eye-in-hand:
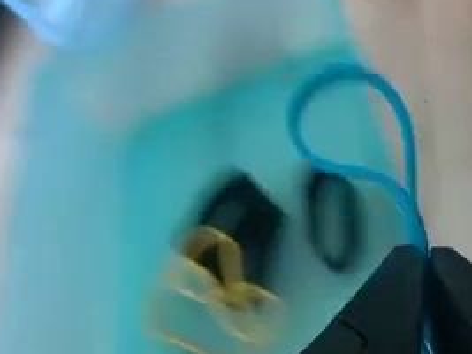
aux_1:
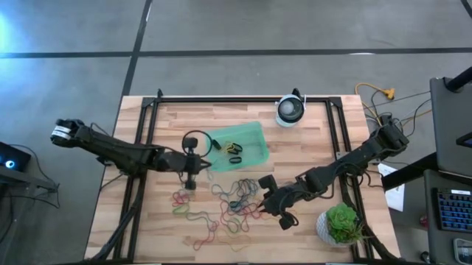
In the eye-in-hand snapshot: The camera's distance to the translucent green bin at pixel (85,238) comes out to 37 centimetres.
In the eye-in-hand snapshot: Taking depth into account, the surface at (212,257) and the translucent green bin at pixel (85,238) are 11 centimetres apart.
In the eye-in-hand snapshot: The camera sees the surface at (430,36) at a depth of 32 centimetres.
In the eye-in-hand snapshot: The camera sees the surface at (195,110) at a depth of 38 centimetres.
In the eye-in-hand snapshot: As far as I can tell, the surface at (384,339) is 7 centimetres from the camera.
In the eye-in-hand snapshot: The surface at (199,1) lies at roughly 34 centimetres from the camera.
